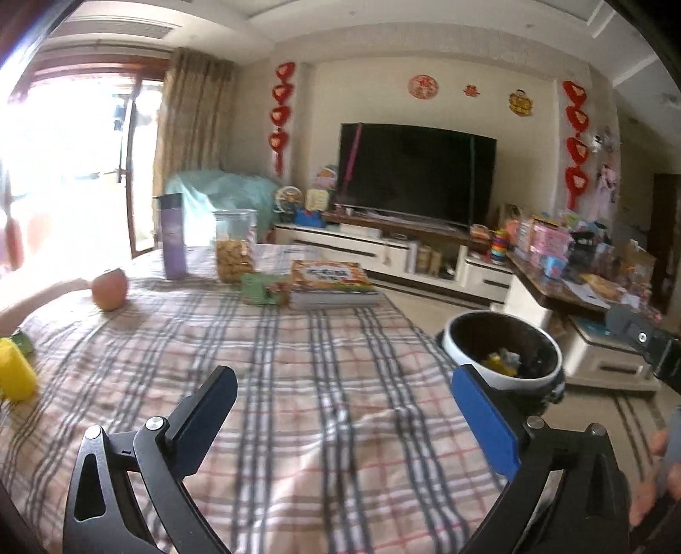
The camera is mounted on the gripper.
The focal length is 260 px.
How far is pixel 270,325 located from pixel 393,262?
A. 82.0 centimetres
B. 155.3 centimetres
B

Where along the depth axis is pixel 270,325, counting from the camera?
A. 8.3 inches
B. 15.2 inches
B

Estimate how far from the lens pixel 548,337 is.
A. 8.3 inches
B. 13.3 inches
B

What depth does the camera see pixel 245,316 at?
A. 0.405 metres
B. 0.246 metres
A

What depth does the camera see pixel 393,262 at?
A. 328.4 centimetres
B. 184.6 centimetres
B

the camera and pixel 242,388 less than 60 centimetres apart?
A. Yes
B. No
A

